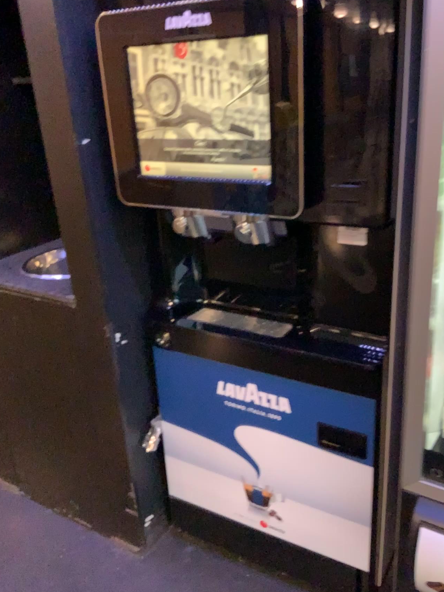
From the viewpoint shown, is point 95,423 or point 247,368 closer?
point 247,368

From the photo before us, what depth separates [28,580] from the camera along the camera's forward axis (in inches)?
66.8

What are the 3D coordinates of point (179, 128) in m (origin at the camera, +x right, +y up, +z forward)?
(-0.09, 0.37, 1.23)

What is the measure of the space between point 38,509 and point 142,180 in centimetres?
127

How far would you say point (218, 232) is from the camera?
136 cm

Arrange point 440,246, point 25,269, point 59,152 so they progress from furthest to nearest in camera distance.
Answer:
point 25,269
point 59,152
point 440,246

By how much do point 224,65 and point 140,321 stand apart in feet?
2.32

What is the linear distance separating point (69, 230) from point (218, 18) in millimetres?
623

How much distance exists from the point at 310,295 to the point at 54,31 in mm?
826

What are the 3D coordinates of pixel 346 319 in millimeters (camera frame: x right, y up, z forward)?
(287, -53, 1291)

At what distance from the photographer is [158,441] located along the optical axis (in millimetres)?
1720

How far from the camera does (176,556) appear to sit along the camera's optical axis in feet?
5.65

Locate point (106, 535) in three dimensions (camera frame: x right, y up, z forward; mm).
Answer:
(-367, -762, 1818)

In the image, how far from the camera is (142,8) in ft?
3.73

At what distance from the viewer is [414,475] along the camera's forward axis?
48.0 inches

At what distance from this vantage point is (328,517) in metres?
1.46

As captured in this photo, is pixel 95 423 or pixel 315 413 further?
pixel 95 423

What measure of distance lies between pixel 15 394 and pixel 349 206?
1.28 metres

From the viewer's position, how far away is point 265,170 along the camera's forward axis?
1.16 m

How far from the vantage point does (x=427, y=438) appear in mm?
1352

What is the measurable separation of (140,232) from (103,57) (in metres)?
0.44

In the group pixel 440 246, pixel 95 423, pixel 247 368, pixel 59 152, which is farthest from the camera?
pixel 95 423

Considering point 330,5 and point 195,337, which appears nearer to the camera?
point 330,5
